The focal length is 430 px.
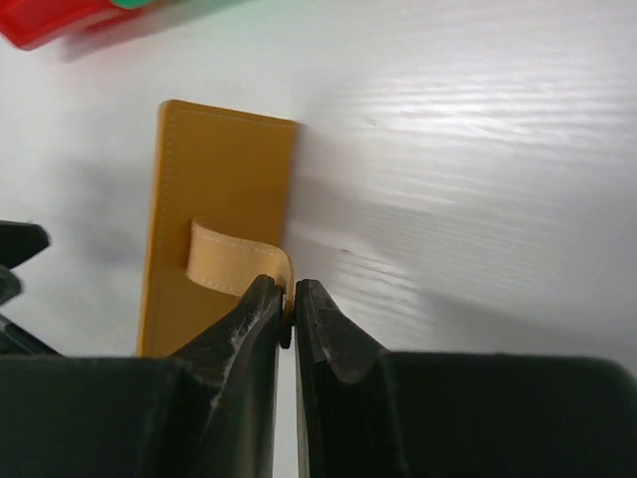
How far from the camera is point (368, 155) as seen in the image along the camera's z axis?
0.184m

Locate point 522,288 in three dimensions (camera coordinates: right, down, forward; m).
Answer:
(0.073, 0.018, 0.157)

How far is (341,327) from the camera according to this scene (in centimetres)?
9.8

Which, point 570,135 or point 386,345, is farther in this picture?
point 386,345

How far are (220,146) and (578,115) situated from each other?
12.5 centimetres

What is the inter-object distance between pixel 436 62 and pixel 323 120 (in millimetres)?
53

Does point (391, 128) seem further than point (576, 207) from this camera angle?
Yes

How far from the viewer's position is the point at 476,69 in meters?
0.158

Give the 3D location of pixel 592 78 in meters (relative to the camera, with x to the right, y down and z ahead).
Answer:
(0.087, -0.051, 0.140)

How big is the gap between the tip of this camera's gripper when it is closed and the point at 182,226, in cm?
4.7

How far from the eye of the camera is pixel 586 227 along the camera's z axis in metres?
0.145

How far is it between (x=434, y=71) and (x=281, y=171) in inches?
3.01

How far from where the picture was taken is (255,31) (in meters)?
0.209

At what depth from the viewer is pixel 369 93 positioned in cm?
18.1

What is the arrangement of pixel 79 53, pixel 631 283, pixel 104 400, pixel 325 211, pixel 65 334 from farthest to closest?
pixel 65 334 > pixel 79 53 > pixel 325 211 > pixel 631 283 > pixel 104 400

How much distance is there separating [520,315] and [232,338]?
114mm

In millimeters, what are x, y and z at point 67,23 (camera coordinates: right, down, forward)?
(-146, -125, 239)

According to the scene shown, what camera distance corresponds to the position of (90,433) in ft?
0.095

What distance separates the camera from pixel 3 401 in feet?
0.098

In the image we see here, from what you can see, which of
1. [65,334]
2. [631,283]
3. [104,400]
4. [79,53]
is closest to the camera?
[104,400]

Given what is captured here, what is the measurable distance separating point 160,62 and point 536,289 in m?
0.230

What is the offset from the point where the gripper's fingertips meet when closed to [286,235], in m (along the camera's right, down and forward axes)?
(-0.005, -0.019, 0.062)

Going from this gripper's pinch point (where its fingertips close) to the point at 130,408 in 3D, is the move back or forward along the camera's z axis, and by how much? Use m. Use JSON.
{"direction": "back", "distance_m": 0.119}

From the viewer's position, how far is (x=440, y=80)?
6.49 inches

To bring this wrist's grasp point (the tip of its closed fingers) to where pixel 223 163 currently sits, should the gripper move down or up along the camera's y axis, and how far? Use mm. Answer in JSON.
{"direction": "up", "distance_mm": 47}

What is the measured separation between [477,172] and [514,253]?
3.2 centimetres

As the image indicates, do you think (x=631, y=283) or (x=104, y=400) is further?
(x=631, y=283)
